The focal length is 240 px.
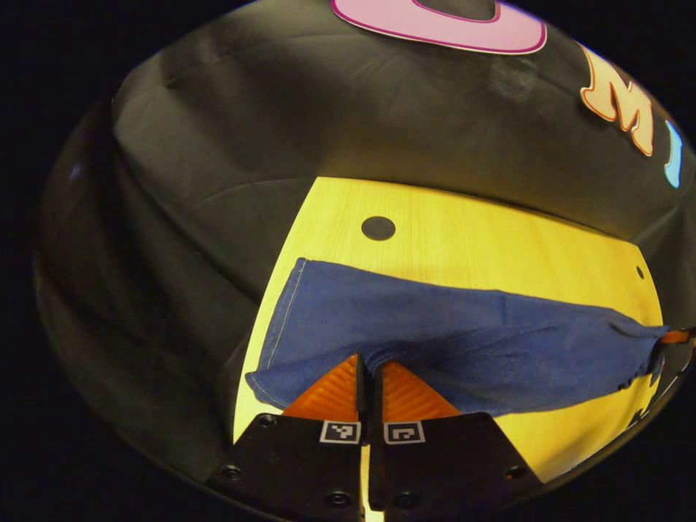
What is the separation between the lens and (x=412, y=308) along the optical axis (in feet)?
0.888

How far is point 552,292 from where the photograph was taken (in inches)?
10.74

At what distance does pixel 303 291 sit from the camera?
29.6 cm

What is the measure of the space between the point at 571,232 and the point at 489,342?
1.414ft

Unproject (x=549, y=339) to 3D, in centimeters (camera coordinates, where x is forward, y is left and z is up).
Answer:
(22.0, -28.4, -12.9)

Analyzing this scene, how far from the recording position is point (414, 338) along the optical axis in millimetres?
245

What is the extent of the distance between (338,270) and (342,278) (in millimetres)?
15

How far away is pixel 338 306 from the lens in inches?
11.02

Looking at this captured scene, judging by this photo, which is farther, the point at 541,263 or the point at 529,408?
the point at 541,263

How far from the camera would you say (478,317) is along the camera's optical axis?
254 mm

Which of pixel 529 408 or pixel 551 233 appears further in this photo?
pixel 551 233

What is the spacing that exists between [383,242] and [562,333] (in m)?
0.336

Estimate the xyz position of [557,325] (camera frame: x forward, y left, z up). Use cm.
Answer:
(23.0, -31.2, -11.1)

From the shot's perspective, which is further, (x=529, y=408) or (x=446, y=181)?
(x=446, y=181)

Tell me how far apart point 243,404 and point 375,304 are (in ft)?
0.714

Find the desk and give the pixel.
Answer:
(489,239)

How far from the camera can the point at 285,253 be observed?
1.110ft

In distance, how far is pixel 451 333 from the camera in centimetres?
24.4
